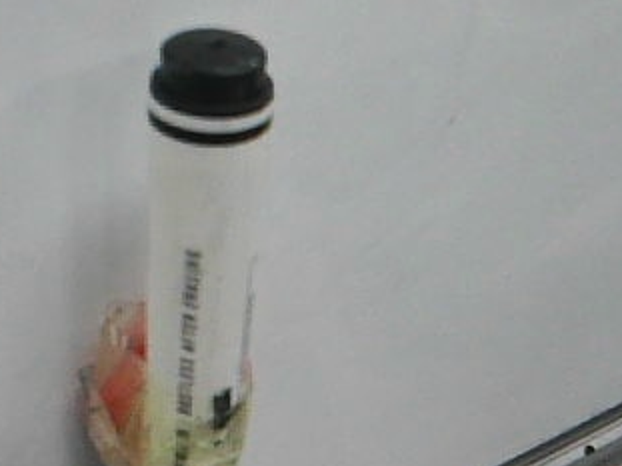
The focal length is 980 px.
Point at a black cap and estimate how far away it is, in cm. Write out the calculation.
Location: (211, 75)
Opposite edges: (153, 73), (265, 73)
Size in the image = 265 − 153 = 112 px
Actual size ≈ 1.3 cm
Depth = focal length × actual size ÷ size in the image = 980 × 1.3 ÷ 112 = 11.4 cm
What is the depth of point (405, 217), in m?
0.184
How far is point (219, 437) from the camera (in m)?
0.152
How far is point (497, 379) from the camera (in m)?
0.238
